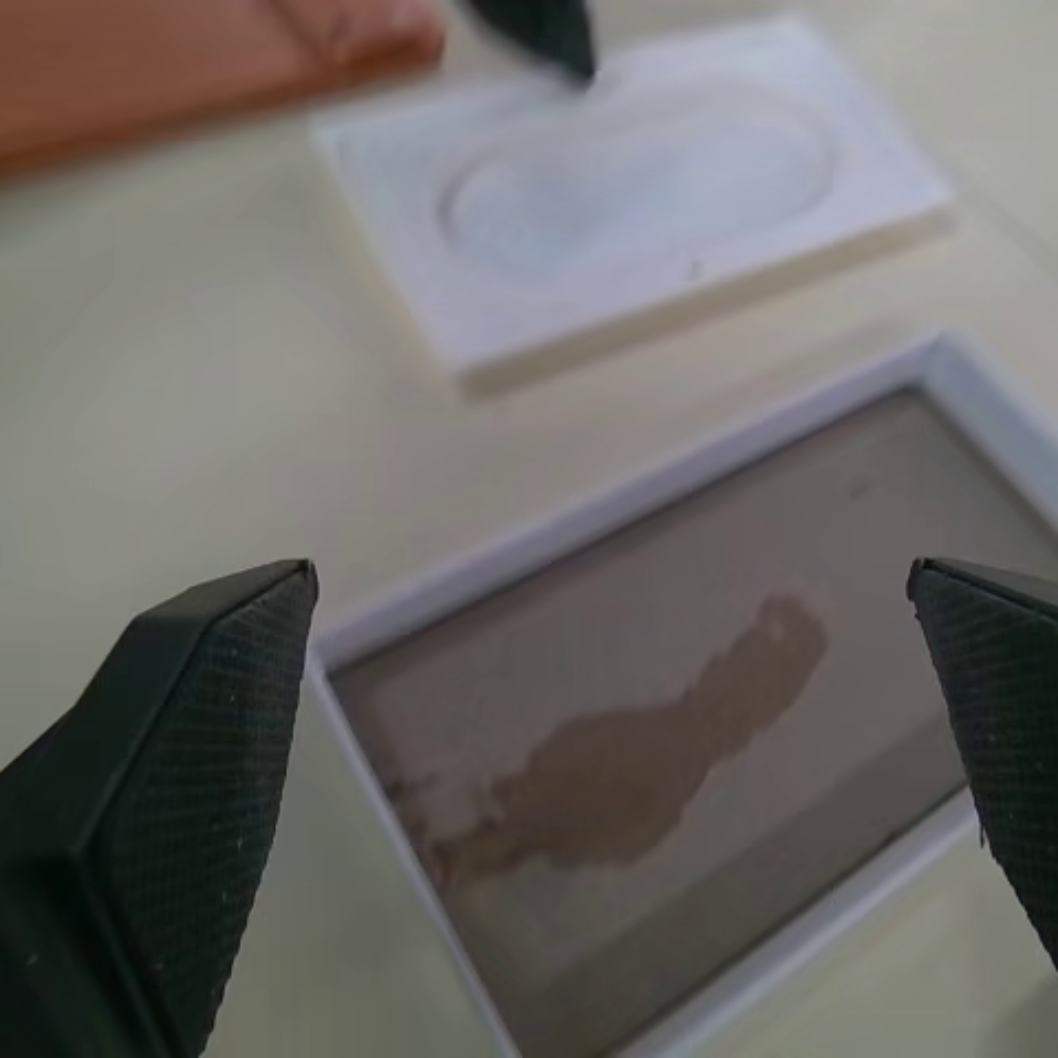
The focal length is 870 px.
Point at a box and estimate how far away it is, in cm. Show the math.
Location: (772, 682)
Opposite edges: (666, 461), (892, 892)
Size in the image = sqrt((892 - 666)**2 + (892 - 461)**2) = 487 px
Actual size ~ 9.2 cm
Distance = focal length * actual size / size in the image = 870 * 9.2 / 487 = 16.4 cm
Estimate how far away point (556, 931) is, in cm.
14.4
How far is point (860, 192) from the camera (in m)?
0.245
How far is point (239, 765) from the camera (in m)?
0.075
